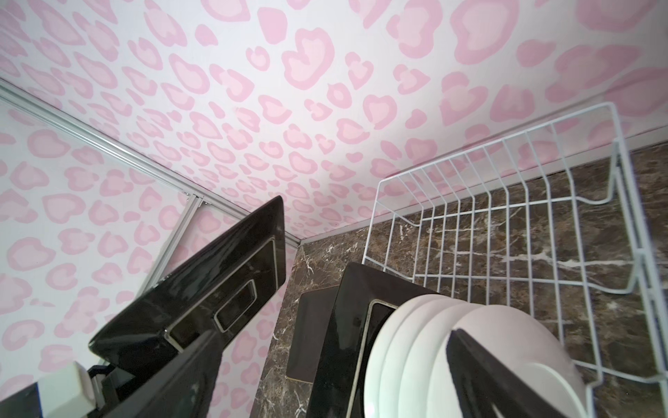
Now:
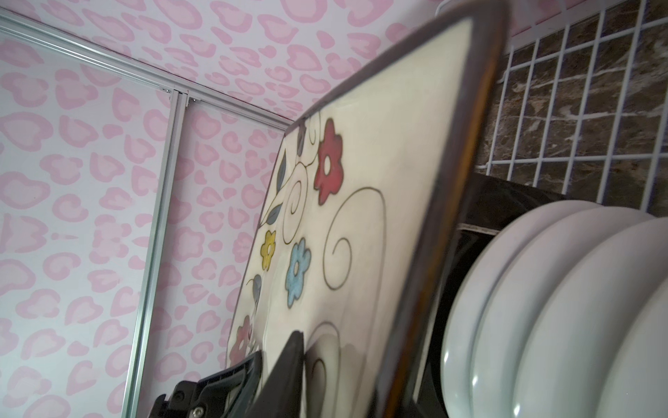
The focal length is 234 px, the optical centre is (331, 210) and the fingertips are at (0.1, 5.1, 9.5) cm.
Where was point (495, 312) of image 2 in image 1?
[391, 352]
